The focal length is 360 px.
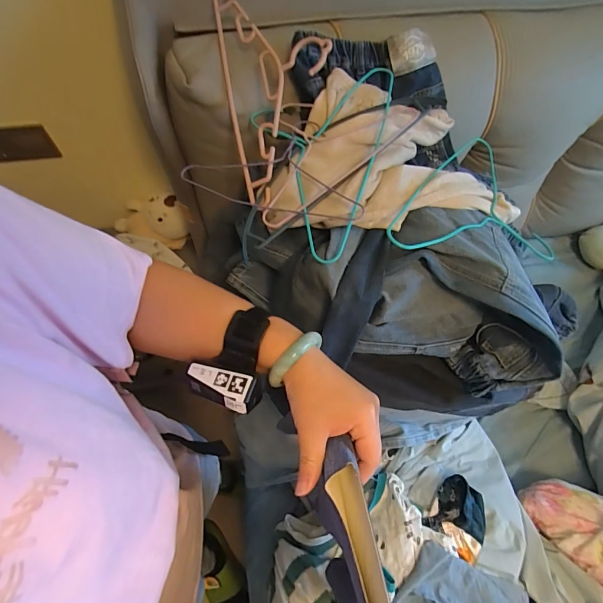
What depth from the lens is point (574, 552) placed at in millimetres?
639

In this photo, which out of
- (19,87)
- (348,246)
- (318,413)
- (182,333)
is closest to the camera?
(318,413)

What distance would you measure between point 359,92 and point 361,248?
26.5 centimetres

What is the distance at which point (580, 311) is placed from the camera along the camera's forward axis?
39.14 inches

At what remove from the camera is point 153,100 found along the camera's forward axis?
54.4 cm

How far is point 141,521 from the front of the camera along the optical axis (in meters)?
0.274

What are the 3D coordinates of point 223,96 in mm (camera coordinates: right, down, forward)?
(-116, -312, 536)

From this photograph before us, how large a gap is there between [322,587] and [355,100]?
32.18 inches

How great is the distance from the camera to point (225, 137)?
0.587 m

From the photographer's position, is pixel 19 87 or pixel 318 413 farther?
pixel 19 87

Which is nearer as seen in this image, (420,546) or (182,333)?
(182,333)

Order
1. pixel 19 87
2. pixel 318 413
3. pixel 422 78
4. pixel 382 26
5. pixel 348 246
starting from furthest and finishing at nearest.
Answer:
pixel 19 87
pixel 382 26
pixel 422 78
pixel 348 246
pixel 318 413

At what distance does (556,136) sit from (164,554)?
3.149ft

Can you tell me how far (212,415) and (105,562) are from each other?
1.005m

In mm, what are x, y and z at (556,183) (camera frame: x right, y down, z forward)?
(667, -309, 885)

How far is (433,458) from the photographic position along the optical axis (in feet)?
2.478

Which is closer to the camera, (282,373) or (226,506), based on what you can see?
(282,373)

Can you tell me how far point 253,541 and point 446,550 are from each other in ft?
1.219

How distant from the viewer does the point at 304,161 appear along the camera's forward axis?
50.9cm

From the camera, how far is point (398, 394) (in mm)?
584

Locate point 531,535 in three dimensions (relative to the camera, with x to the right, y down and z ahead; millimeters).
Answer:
(421, 420, 667)

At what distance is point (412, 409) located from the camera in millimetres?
682

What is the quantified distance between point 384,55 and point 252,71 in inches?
8.48
